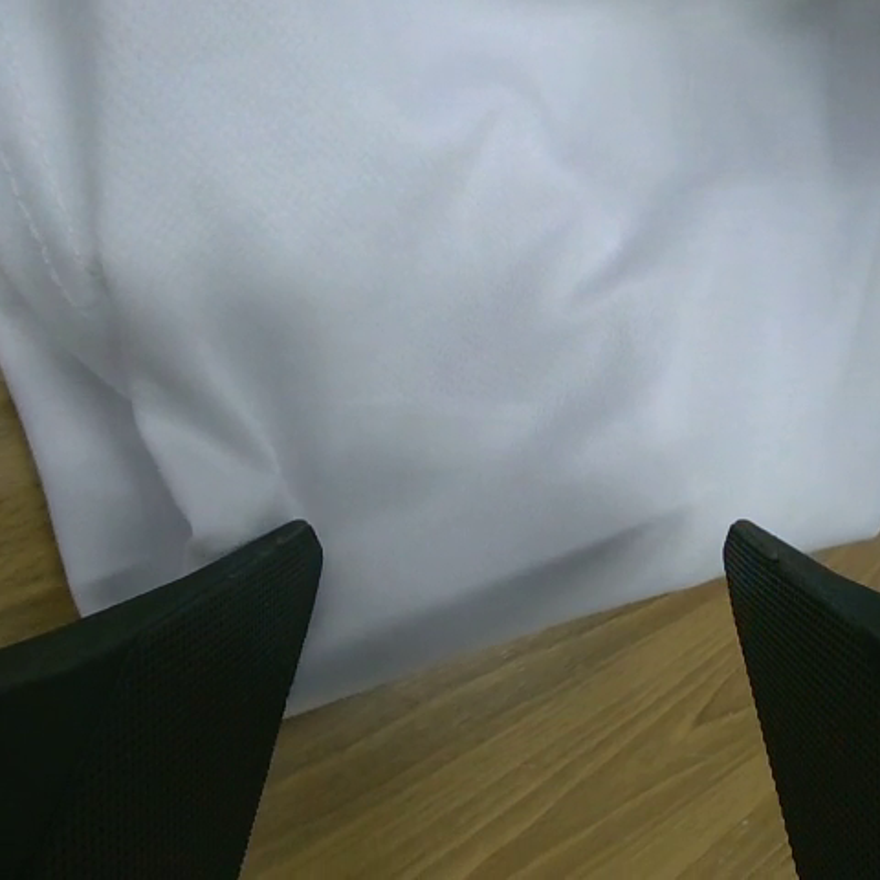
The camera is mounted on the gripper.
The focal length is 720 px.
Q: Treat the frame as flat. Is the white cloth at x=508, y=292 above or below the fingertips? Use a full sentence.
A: In the frame, the white cloth at x=508, y=292 is above the fingertips.
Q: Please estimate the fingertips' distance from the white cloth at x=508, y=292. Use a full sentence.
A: Distance from the claw tips to the white cloth at x=508, y=292 is estimated at 2.1 inches.
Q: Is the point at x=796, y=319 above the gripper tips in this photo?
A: Yes.
